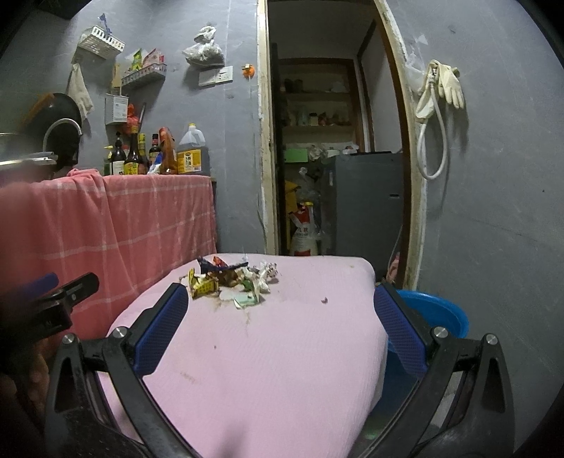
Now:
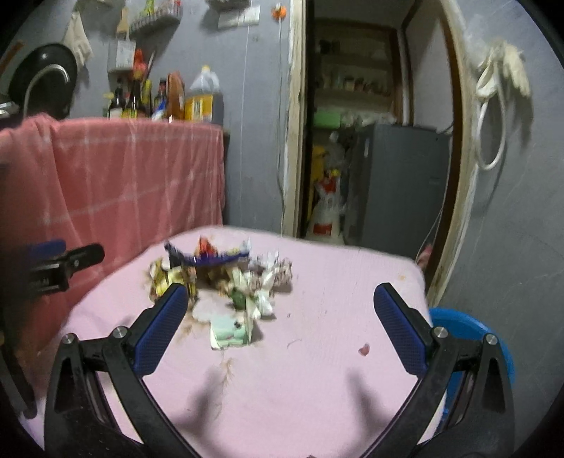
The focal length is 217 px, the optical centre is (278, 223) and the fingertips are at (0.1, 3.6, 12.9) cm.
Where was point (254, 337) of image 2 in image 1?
[260, 301]
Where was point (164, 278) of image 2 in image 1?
[196, 282]
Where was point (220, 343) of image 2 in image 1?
[241, 305]
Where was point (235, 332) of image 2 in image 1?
[249, 300]
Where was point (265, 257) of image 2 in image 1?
[258, 265]
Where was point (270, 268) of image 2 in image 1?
[263, 268]
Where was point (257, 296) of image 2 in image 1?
[258, 281]
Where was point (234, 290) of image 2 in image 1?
[245, 279]
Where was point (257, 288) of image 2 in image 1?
[257, 278]
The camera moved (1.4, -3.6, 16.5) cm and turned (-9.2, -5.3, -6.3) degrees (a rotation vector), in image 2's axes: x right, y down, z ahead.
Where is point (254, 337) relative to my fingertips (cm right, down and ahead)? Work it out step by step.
Match in image 1: (260, 301)
Lens distortion: too large to triangulate
Depth: about 17.6 cm
Right of the camera: about -2.2 cm
Down from the camera: about 10.3 cm
Offset = (right, down, depth) - fingertips = (-2.2, 10.3, 17.6) - (0.1, 3.6, 12.9) = (-2.3, 6.7, 4.7) cm
Between the fingers? no
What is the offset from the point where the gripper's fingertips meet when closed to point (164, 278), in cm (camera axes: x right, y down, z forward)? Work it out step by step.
Match in image 1: (196, 282)
Lens distortion: too large to triangulate
Depth: about 22.6 cm
Right of the camera: about -13.5 cm
Down from the camera: about 6.4 cm
Offset = (right, down, depth) - fingertips = (-13.5, 6.4, 22.6) - (0.1, 3.6, 12.9) = (-13.6, 2.8, 9.7) cm
Between the fingers? no
